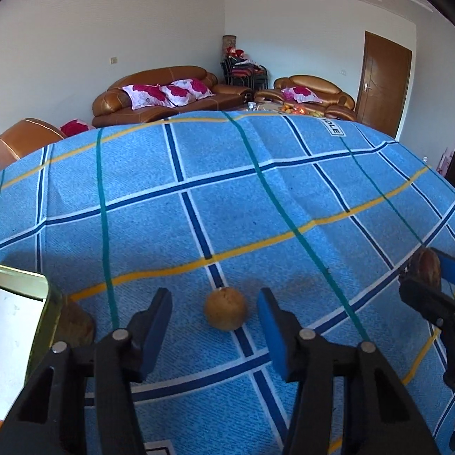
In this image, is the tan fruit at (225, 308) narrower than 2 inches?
Yes.
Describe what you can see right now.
A small round tan object sits between my dark gripper fingers on a blue plaid cloth, with a green-edged container to the left and brown sofas with pink-and-white cushions in the background.
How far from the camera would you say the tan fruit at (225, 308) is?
Along the camera's viewing axis, the tan fruit at (225, 308) is 4.6 inches out.
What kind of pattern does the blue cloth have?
It has a plaid pattern of crossing white, navy, green and yellow lines.
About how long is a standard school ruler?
About 30 centimetres
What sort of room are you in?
I appear to be in a living room with brown sofas and a wooden door.
